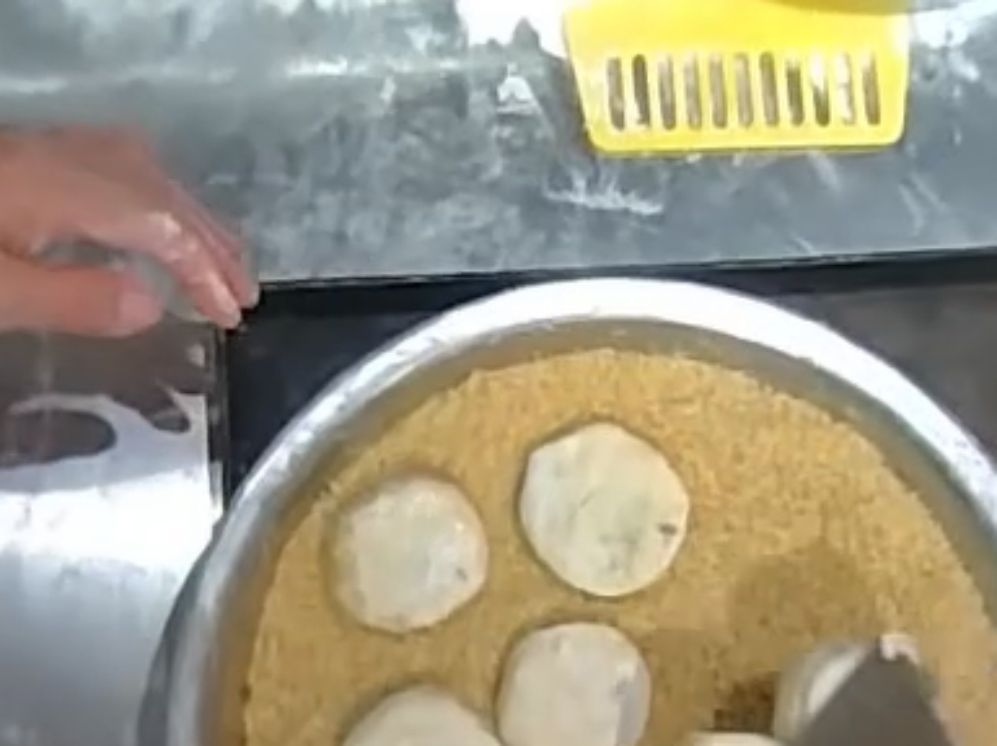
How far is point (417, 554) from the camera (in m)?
0.536
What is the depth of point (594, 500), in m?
0.542
